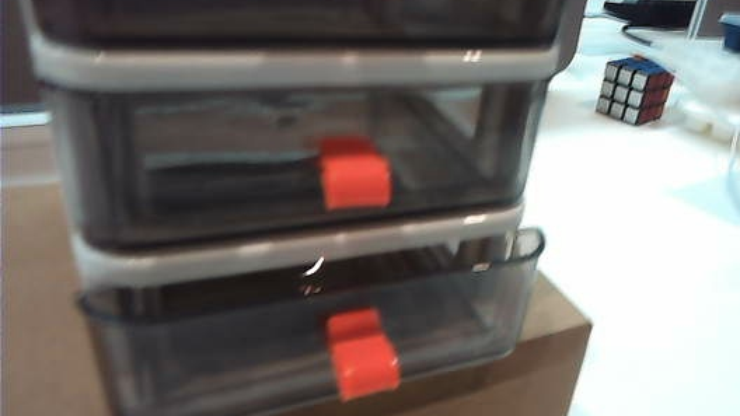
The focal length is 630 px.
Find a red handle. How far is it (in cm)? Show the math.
Position in the image: (365, 357)
Endpoints: (351, 309), (372, 392)
Size in pixels = √((372 - 351)² + (392 - 309)²) = 86 px
Physical size ≈ 2.6 cm
Distance = focal length × physical size / size in pixels = 630 × 2.6 / 86 = 19.0 cm
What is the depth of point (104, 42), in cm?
13.7
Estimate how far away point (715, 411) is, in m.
0.352
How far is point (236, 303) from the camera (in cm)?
17.5
